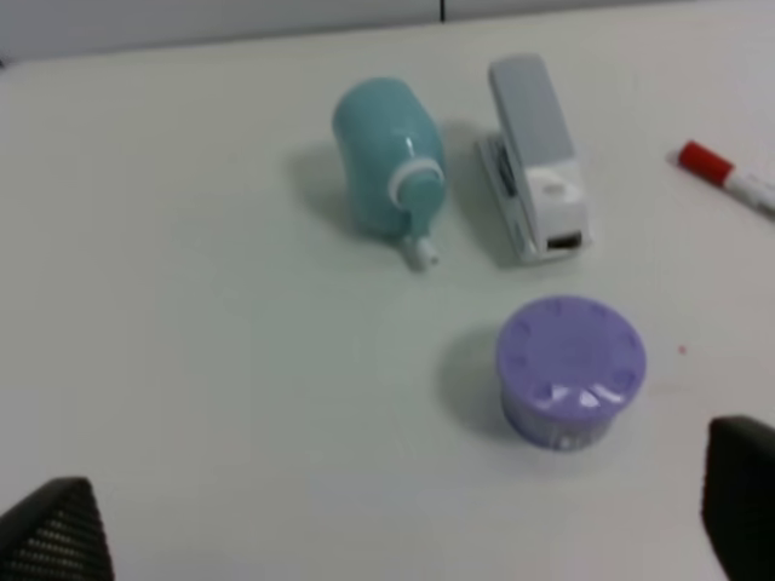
The teal pencil sharpener at [390, 150] is approximately 6 cm in width.
The depth of the white stapler at [539, 159] is 45 cm.
The real-world width of the purple round dotted-lid container at [570, 368] is close to 7 cm.
Seen from the camera, of the red-capped marker at [728, 173] and the purple round dotted-lid container at [570, 368] the further one is the red-capped marker.
